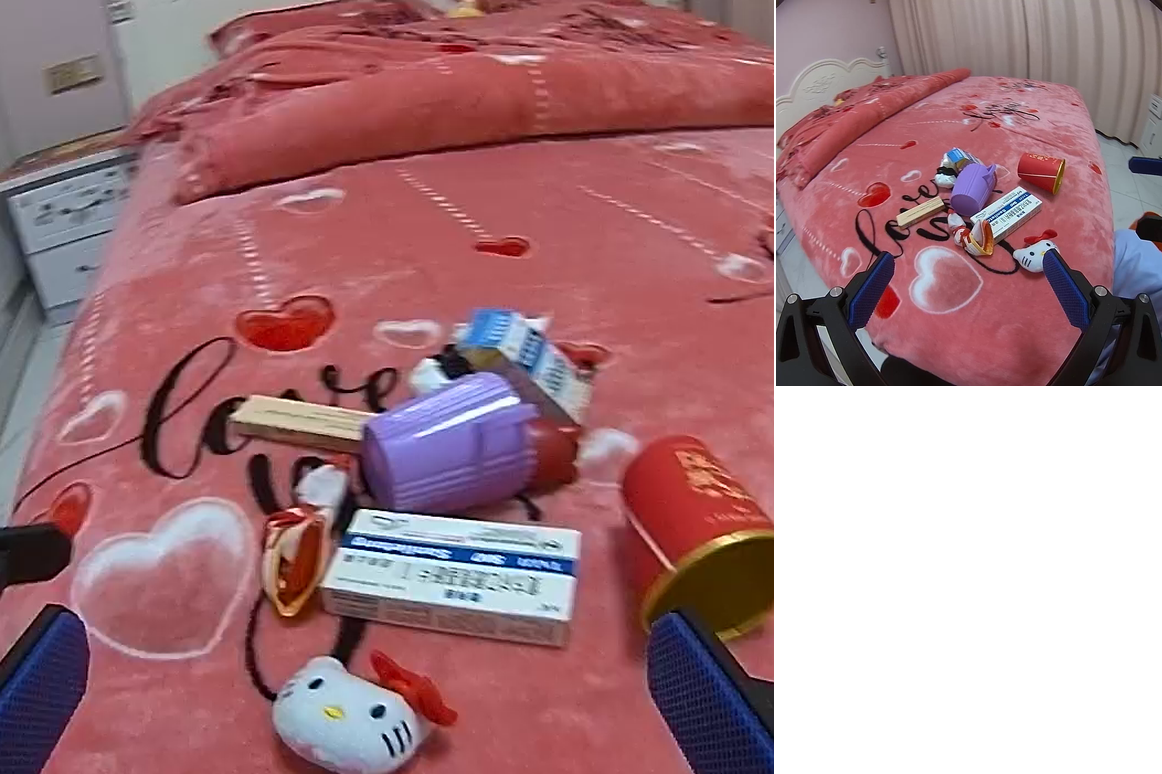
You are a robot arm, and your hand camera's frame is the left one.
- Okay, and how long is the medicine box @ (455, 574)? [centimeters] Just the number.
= 11.2
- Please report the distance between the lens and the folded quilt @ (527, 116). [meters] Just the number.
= 0.919
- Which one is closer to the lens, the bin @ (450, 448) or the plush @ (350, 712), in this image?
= plush
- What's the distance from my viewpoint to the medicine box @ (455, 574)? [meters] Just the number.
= 0.295
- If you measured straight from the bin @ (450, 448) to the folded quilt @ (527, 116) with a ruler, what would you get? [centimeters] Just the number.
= 77.9
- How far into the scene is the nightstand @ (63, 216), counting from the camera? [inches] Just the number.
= 64.2
